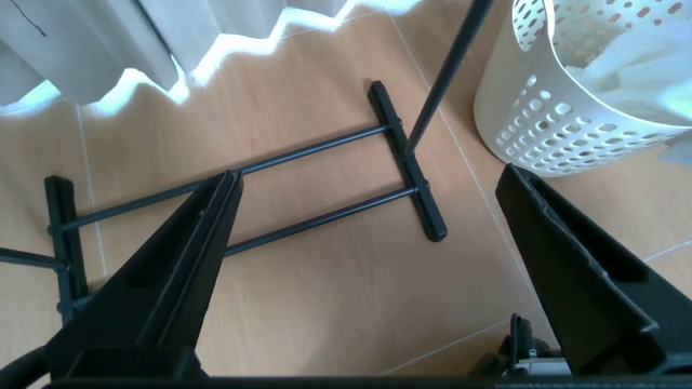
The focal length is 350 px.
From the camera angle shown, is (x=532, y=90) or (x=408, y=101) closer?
(x=532, y=90)

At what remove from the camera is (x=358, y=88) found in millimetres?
862

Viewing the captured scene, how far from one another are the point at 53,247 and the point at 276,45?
0.673m

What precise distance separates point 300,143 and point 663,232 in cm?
81.9

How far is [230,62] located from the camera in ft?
2.875

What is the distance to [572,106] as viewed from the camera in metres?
0.532

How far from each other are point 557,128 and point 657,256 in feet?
1.395

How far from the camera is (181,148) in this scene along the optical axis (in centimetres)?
80.1

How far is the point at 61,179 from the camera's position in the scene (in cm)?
76.0

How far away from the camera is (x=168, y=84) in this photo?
32.28 inches

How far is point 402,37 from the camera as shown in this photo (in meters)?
0.914

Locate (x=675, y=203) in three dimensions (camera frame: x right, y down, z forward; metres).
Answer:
(0.741, 0.025, 0.782)

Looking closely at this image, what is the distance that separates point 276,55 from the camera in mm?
886

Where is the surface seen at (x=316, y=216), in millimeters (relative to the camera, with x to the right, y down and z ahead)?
(-57, 51, 759)

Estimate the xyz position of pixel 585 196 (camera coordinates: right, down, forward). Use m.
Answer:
(0.542, 0.008, 0.785)

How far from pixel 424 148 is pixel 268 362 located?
555 mm

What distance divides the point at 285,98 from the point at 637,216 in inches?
32.88

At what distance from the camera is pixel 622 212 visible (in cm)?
77.4

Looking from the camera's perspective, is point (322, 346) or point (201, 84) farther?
point (201, 84)

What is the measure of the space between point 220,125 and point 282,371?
1.786 feet
